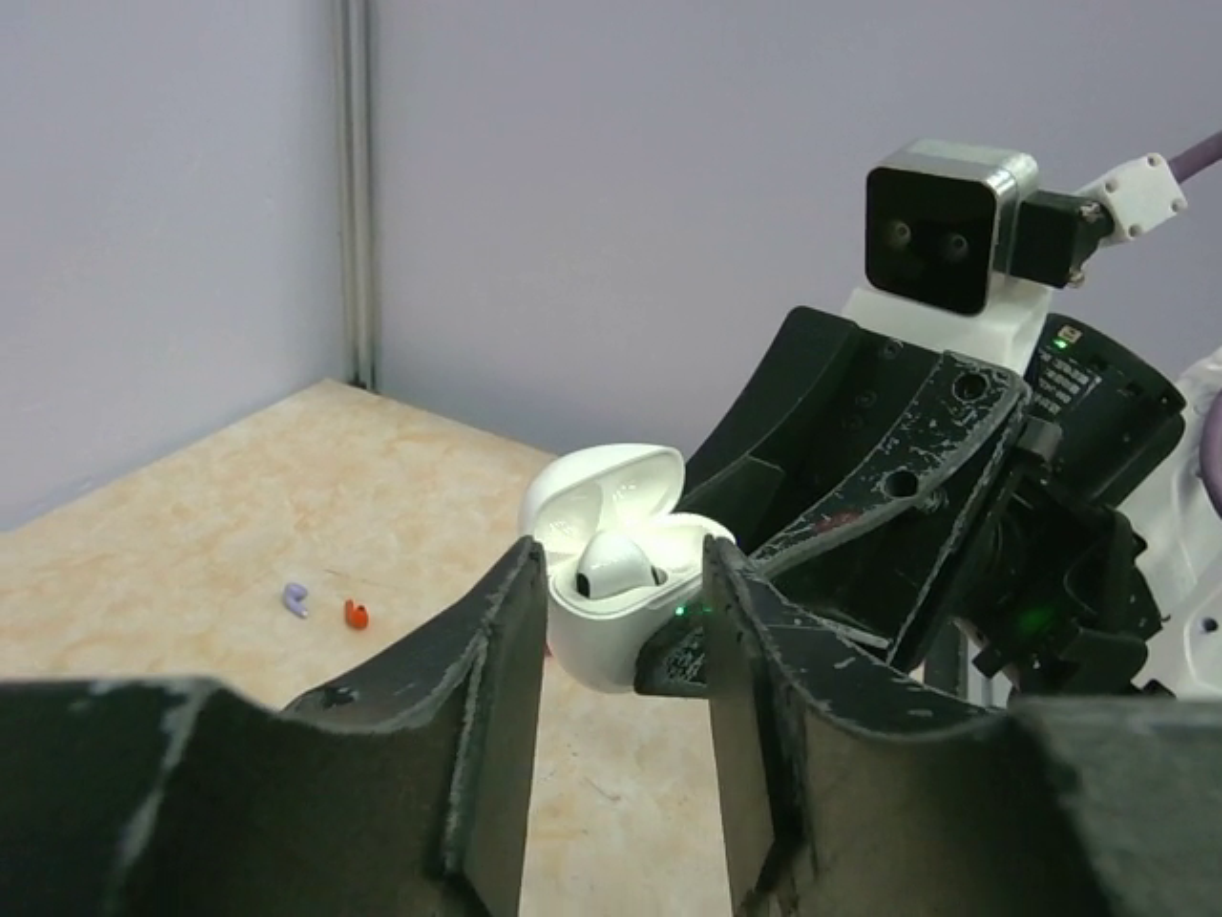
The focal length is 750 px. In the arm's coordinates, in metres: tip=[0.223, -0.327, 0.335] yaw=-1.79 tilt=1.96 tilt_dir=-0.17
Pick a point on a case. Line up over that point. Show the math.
Case: pixel (608, 640)
Where the gripper would land: (625, 556)
Offset right in the picture ≈ -0.002 m
Offset up in the picture ≈ -0.011 m
Picture right, in the arm's axes = (cos(yaw), sin(yaw)) = (cos(-1.79), sin(-1.79)) = (-0.217, -0.976)
Picture up, in the arm's axes = (-sin(yaw), cos(yaw)) = (0.976, -0.217)
Move = offset right * picture right + offset up * picture up = -0.002 * (-0.217, -0.976) + (-0.011) * (0.976, -0.217) = (-0.010, 0.004) m
Goal = tip + move = (0.223, -0.327) + (-0.010, 0.004) = (0.213, -0.323) m
Length of the move = sqrt((-0.010)^2 + 0.004^2) = 0.011 m
Lined up to begin with (within 0.02 m)? 0.011 < 0.02, so yes
